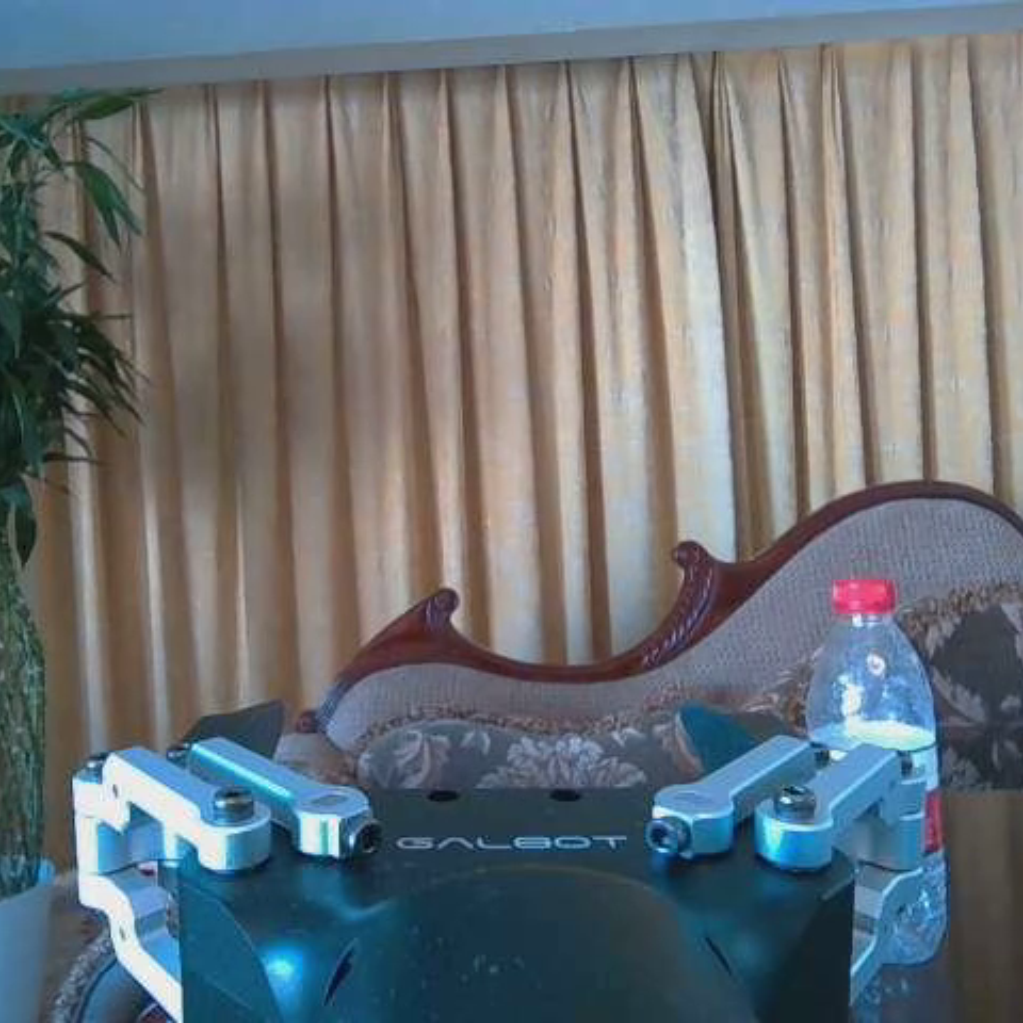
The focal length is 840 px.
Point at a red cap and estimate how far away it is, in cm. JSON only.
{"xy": [853, 595], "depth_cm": 47.2}
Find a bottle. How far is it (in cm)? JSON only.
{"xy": [868, 687], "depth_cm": 46.0}
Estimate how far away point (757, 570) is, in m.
1.884
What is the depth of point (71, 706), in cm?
241.0
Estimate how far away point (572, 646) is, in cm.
241.7
